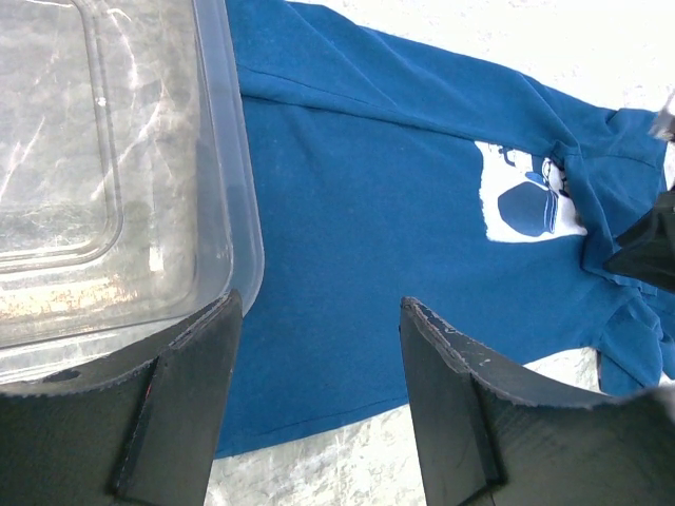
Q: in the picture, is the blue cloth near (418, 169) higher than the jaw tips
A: yes
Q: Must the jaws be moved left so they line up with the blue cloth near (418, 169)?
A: no
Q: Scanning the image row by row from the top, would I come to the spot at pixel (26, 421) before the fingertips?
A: no
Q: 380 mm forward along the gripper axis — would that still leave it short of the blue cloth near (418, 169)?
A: no
